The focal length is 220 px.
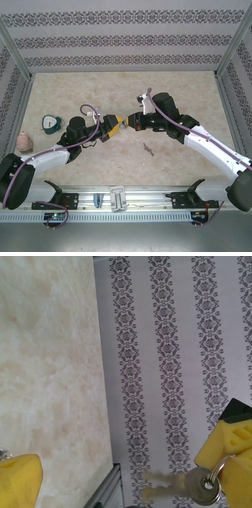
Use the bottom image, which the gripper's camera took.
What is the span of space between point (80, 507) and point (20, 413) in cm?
26.1

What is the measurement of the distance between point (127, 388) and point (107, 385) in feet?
0.23

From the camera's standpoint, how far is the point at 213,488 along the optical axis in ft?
0.34

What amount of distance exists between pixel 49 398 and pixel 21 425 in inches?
3.26

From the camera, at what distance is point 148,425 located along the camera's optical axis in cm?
72.7

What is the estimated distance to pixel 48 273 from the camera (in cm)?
42.6

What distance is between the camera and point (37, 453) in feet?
1.10

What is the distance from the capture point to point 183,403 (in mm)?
704

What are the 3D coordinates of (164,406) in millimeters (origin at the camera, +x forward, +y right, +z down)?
(717, 126, 81)

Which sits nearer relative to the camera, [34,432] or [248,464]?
[248,464]

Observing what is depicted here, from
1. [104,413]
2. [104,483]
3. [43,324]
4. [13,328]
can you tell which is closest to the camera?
[13,328]

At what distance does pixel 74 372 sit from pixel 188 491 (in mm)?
420

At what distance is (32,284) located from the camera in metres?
0.37

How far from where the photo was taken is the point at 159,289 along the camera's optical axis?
720mm

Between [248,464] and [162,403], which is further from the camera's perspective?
[162,403]

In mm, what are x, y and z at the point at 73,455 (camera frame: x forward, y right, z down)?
(445, -107, 150)

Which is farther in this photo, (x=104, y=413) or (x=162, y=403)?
(x=162, y=403)

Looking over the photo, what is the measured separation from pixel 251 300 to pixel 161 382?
0.37 m

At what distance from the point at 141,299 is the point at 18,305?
0.48 m

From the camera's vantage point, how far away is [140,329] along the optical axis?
0.73 metres

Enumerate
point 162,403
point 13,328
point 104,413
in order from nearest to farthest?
point 13,328, point 104,413, point 162,403

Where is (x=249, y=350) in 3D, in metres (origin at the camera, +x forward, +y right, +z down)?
(0.659, 0.378, -0.097)

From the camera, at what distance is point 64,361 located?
45.1 centimetres
